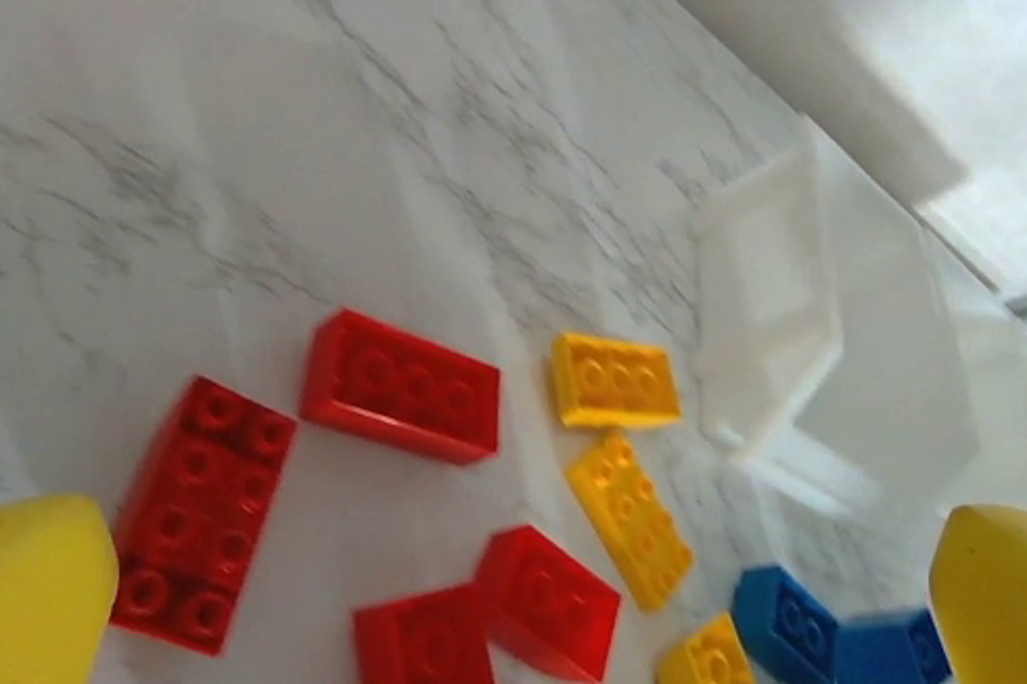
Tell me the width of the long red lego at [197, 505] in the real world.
0.03m
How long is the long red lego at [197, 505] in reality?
0.06m
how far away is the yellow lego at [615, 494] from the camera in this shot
0.32m
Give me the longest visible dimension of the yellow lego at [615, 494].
0.06m
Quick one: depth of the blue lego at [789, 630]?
0.34m
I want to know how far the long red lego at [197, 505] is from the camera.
0.20m
